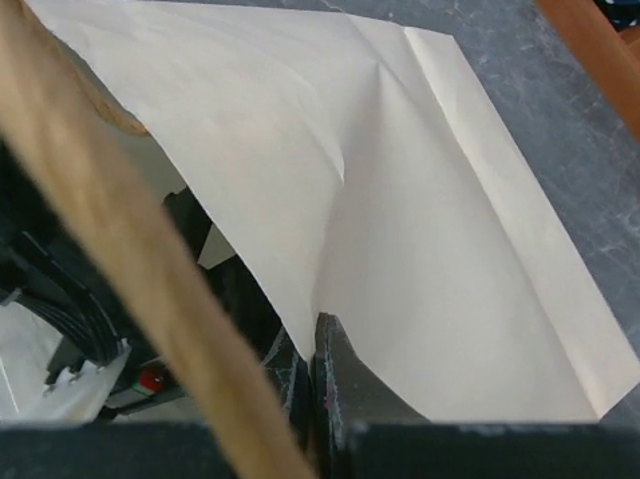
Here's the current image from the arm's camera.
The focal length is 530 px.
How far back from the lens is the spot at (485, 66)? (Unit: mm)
around 466 millimetres
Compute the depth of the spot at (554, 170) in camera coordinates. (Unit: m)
around 0.445 metres
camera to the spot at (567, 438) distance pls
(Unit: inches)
around 1.3 inches
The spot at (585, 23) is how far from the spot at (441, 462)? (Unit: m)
around 0.493 metres
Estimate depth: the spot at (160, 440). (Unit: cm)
around 3.4 centimetres
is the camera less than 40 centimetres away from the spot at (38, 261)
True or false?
true
